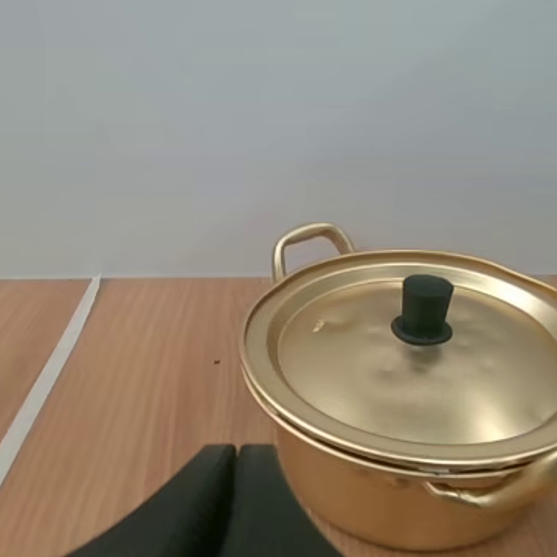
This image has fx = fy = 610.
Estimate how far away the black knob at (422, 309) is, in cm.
27.5
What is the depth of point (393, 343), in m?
0.272
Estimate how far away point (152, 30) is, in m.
0.393
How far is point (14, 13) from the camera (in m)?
0.386
